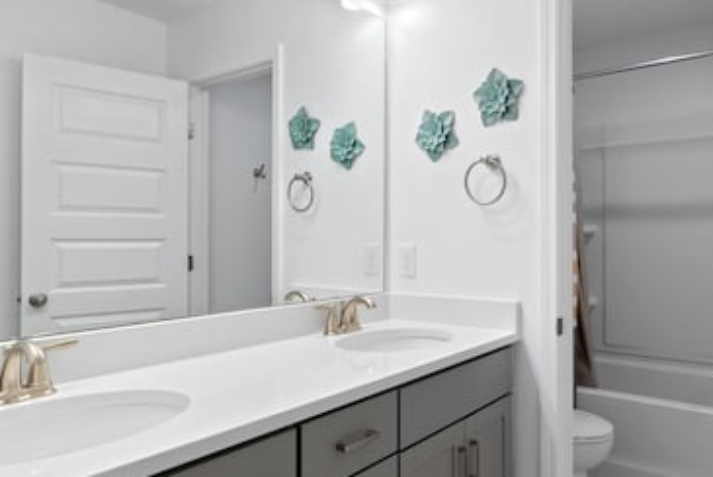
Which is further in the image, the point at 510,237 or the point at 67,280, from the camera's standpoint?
the point at 510,237

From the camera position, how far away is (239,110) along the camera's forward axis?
5.66 feet

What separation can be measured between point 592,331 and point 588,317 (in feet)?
1.20

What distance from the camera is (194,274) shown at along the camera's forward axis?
1.59m

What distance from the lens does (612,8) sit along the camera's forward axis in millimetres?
2574

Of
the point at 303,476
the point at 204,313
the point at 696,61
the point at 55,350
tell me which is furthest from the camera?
the point at 696,61

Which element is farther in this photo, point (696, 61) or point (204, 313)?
point (696, 61)

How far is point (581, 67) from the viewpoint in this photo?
3.24 metres

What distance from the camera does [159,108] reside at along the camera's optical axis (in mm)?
1513

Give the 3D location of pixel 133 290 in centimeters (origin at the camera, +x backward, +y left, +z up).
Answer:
(-147, 54, -13)

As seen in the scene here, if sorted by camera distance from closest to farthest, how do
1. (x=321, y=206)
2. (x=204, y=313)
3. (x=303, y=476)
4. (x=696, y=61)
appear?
(x=303, y=476)
(x=204, y=313)
(x=321, y=206)
(x=696, y=61)

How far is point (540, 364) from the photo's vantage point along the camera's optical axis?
1656mm

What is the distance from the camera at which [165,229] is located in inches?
60.3

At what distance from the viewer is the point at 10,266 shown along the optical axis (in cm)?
129

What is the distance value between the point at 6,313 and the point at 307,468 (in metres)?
0.72

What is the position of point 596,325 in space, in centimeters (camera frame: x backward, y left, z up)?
(-323, -152, -55)

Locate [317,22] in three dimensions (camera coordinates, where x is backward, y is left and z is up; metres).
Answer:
(-1.93, 0.12, 0.75)

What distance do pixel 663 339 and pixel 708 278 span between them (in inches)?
17.1

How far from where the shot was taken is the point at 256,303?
1.74m

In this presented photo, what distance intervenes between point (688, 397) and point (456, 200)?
202 centimetres

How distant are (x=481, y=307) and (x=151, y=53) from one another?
1.20m

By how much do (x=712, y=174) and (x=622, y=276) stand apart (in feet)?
2.53

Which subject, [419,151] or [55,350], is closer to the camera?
[55,350]
